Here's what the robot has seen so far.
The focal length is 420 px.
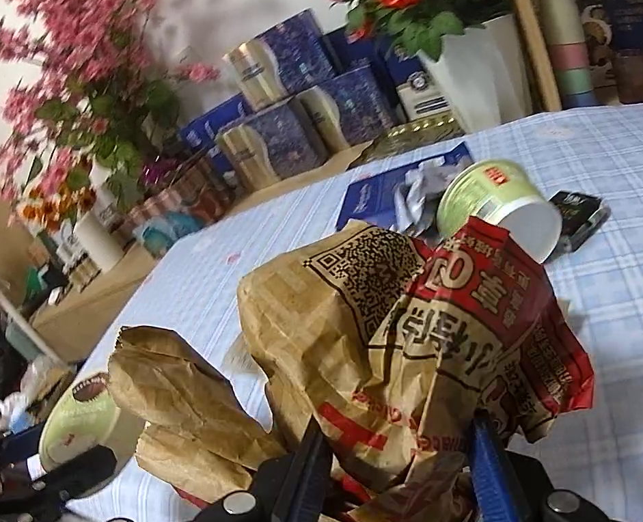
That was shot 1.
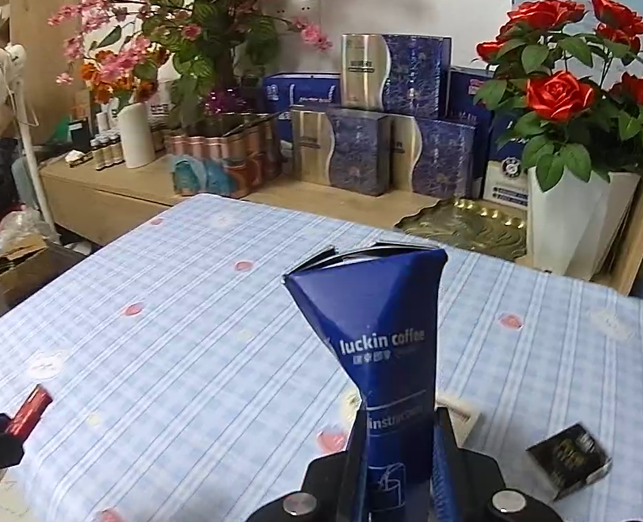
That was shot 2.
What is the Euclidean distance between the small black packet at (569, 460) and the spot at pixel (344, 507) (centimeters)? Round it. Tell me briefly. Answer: approx 29 cm
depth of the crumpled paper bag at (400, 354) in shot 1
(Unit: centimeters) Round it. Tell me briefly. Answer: The depth is 10 cm.
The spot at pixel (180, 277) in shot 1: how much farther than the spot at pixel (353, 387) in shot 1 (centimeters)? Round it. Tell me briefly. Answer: 58 cm.
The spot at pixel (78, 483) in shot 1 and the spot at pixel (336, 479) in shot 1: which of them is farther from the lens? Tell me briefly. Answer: The spot at pixel (78, 483) in shot 1 is the more distant one.
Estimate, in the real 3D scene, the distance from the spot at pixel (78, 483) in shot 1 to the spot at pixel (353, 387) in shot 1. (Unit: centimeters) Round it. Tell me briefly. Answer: roughly 16 cm
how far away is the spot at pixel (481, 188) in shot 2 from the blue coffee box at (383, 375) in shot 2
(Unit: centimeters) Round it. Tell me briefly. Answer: About 80 cm.
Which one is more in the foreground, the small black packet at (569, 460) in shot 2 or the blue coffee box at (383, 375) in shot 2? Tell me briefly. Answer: The blue coffee box, it seems.
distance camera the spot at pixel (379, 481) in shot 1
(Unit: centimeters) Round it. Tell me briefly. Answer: The camera is 10 cm from the spot at pixel (379, 481) in shot 1.
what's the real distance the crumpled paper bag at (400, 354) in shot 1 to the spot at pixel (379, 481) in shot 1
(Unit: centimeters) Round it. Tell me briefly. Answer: It's about 3 cm.
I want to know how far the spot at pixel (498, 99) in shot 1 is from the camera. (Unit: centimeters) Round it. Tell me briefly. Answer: It's 58 cm away.
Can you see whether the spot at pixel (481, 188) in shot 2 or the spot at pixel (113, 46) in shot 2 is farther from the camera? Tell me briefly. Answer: I think the spot at pixel (113, 46) in shot 2.
